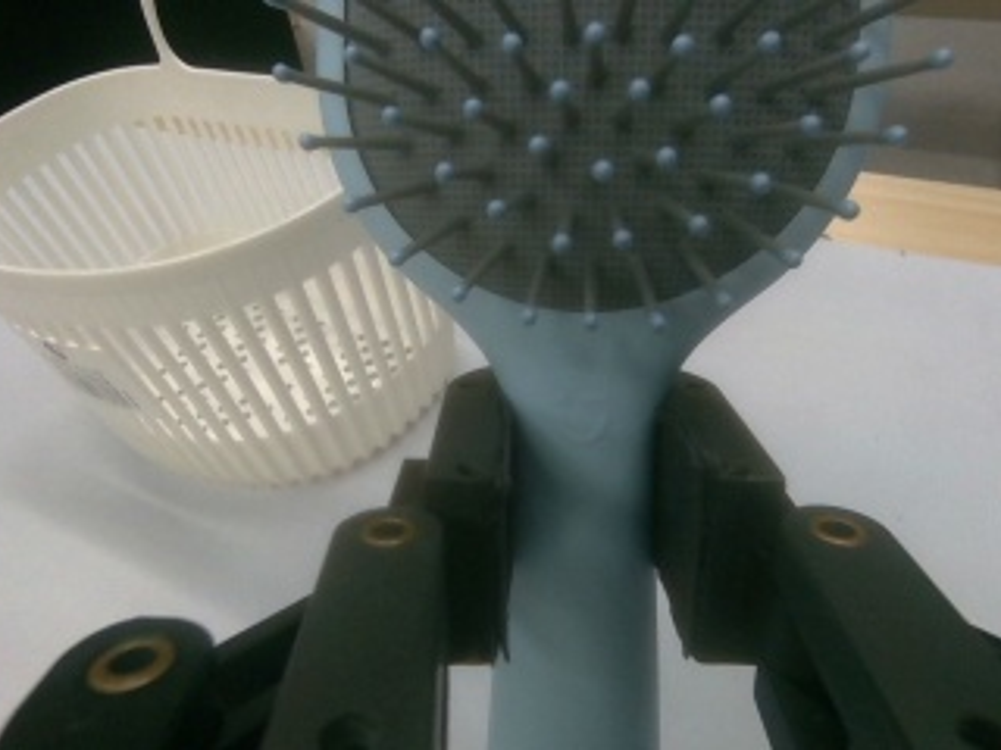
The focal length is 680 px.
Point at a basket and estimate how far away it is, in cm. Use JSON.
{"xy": [167, 314], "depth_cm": 17.2}
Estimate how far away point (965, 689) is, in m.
0.050
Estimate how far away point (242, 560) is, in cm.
22.1
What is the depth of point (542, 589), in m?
0.091
